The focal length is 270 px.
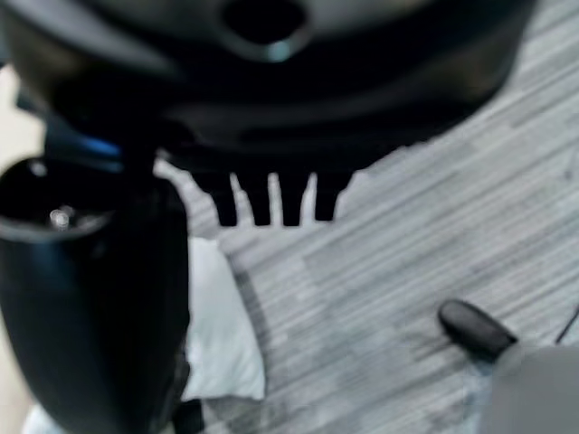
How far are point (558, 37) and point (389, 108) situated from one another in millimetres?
961

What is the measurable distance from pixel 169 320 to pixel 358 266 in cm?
59.6

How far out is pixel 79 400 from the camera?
6.9cm

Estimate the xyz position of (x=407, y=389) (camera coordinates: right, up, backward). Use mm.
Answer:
(234, -322, -539)

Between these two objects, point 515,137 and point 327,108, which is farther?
point 515,137

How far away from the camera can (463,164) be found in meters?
0.625

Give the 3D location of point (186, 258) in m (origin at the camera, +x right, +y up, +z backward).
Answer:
(-0.030, -0.009, -0.080)

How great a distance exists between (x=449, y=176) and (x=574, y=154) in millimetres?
230

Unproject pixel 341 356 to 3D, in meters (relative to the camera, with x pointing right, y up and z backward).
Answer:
(0.115, -0.285, -0.597)

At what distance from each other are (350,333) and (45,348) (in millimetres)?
611

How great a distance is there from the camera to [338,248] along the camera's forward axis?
2.182 feet

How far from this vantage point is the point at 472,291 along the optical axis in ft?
1.784

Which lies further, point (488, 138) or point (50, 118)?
point (488, 138)

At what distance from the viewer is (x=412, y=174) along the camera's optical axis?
0.659 meters

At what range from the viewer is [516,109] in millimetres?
622

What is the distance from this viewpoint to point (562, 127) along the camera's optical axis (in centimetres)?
57.1

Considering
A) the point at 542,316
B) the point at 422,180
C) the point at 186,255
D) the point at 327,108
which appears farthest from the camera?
the point at 422,180

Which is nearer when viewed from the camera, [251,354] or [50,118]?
[50,118]

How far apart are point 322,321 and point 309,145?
61.8 cm

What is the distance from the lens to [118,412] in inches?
2.92

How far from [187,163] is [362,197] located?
2.137ft

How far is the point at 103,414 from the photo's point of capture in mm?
72

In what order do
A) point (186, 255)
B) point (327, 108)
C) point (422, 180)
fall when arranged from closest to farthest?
point (327, 108) → point (186, 255) → point (422, 180)
